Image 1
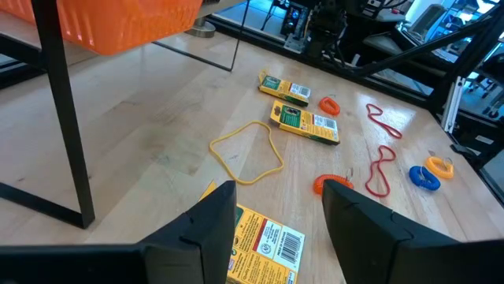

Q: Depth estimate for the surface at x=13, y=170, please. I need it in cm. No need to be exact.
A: 22
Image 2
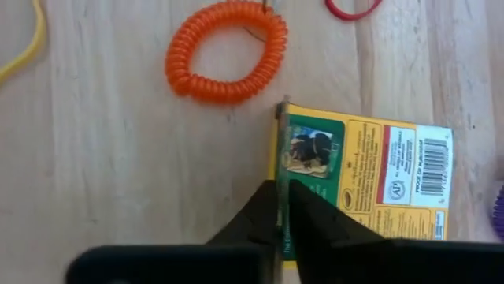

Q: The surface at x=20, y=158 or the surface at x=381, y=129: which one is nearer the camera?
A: surface at x=20, y=158
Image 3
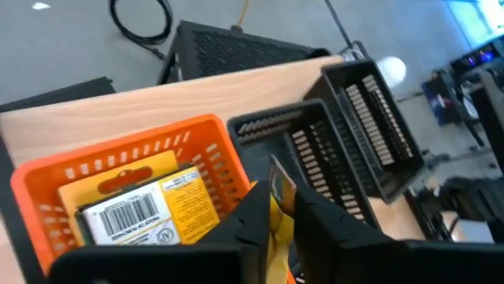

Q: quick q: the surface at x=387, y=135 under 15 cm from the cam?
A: No.
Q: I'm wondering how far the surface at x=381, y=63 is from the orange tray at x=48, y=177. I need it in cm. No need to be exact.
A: 54
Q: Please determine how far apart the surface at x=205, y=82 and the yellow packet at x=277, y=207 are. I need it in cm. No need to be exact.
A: 18
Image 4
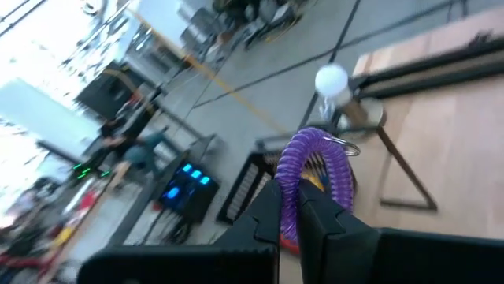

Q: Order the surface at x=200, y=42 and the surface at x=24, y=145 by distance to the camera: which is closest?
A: surface at x=24, y=145
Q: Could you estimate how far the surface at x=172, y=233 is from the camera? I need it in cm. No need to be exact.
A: 249
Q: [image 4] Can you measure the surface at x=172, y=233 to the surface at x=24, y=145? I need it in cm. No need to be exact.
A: 249
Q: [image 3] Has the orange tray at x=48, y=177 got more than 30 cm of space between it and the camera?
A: No.
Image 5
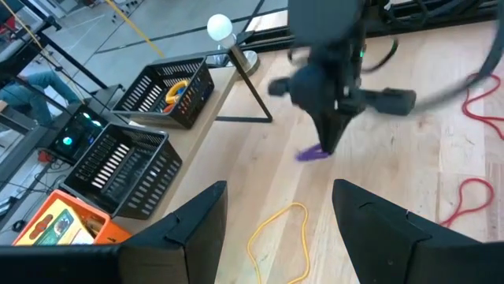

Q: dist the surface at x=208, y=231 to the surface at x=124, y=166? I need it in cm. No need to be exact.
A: 39
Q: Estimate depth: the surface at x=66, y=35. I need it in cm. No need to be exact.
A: 474
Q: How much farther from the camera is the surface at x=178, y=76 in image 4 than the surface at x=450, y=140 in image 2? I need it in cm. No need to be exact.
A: 595
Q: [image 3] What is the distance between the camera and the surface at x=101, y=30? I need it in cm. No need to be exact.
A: 119
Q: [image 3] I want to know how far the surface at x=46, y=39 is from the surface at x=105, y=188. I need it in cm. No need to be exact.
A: 130
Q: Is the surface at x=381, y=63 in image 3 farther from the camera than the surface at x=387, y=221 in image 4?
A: Yes.
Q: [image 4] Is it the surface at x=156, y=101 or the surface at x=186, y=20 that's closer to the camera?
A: surface at x=156, y=101
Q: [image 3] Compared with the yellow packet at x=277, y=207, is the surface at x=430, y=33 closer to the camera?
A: No.
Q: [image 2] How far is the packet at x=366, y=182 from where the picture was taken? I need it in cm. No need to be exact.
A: 12
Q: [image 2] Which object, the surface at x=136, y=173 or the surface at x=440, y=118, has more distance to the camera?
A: surface at x=440, y=118
